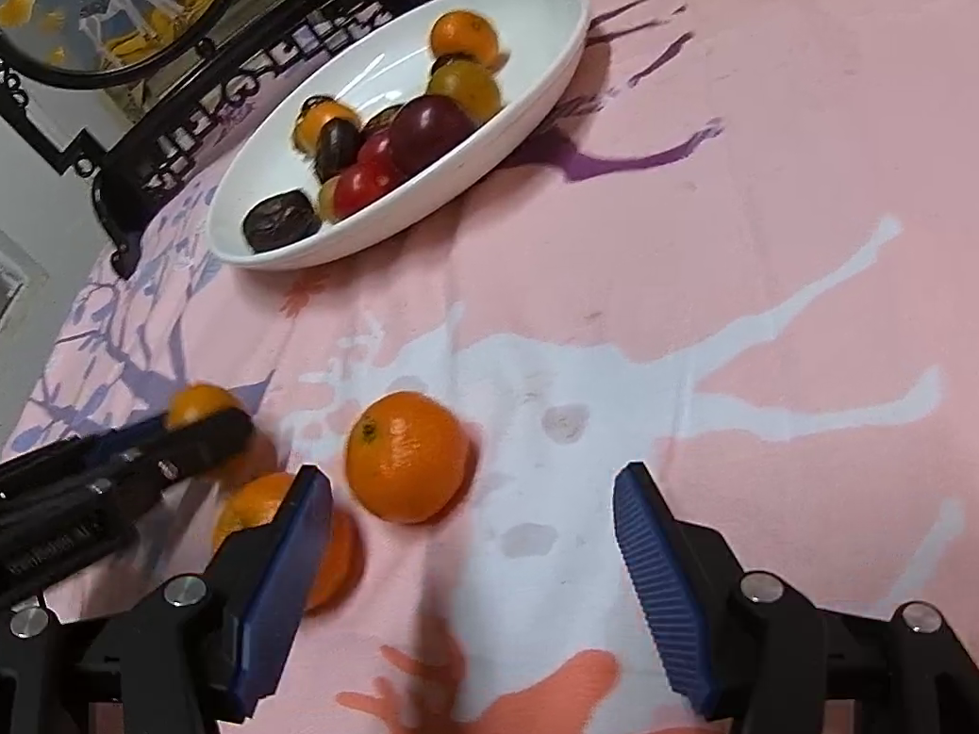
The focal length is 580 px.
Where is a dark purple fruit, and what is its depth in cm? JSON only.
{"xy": [429, 128], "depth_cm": 22.9}
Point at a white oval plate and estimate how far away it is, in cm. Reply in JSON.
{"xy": [539, 13], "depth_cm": 31.0}
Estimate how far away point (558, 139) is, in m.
0.25
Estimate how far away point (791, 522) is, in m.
0.11
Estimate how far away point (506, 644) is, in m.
0.13
